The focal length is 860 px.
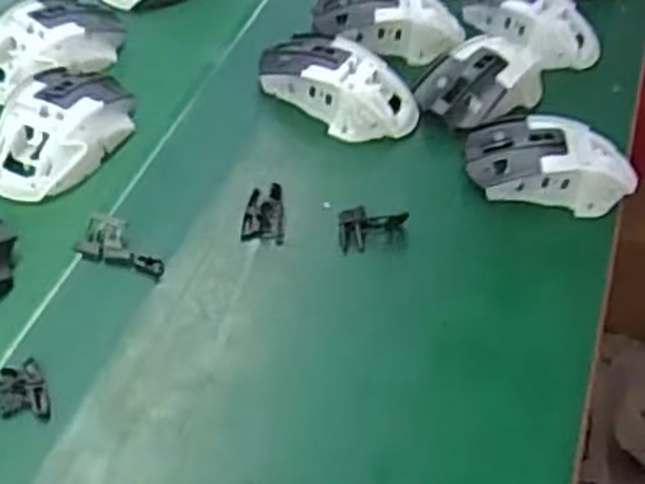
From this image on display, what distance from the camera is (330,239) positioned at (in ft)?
1.73

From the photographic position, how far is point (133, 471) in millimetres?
422

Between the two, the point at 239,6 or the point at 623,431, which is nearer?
the point at 239,6

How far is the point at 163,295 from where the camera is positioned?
0.49 m

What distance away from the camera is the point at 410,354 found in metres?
0.48

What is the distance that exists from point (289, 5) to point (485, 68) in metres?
0.17

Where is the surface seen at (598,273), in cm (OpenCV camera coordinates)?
(16.9, 1.9, 52.6)

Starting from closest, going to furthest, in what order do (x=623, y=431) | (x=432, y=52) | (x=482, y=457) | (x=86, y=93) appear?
(x=482, y=457) < (x=86, y=93) < (x=432, y=52) < (x=623, y=431)

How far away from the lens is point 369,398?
1.522 feet

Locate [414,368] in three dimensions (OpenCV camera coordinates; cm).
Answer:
(5.1, 7.0, 47.8)

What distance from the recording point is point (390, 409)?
18.12 inches

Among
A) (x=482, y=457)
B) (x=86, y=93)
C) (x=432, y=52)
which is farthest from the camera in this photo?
(x=432, y=52)

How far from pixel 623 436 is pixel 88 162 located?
2.287 feet

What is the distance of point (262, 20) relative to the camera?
66.0cm

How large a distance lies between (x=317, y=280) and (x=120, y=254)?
11.6 centimetres

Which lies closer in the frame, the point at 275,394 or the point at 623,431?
the point at 275,394

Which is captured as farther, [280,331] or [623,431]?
[623,431]

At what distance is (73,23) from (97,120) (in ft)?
0.31

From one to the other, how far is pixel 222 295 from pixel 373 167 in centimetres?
14.3

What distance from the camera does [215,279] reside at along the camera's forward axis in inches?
19.65

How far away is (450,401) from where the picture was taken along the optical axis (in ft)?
1.52

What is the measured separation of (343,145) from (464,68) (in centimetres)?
10.1

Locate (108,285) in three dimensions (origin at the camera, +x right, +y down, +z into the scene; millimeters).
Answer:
(-121, 24, 489)
